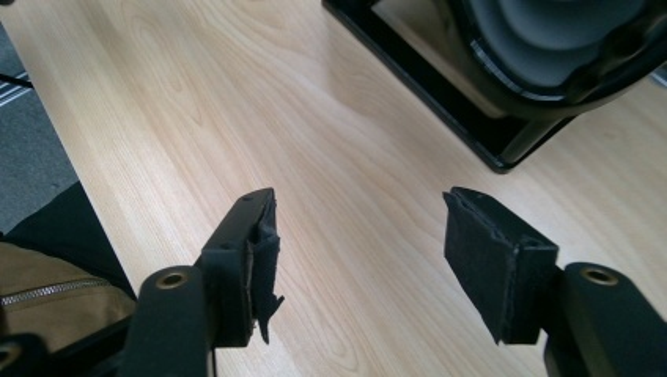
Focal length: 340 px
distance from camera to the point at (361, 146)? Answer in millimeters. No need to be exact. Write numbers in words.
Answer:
Three hundred six millimetres.
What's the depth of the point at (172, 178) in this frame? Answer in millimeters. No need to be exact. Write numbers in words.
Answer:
Three hundred thirteen millimetres.
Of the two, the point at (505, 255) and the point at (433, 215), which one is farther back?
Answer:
The point at (433, 215).
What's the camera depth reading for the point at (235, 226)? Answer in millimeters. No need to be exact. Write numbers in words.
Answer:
Eighty millimetres.
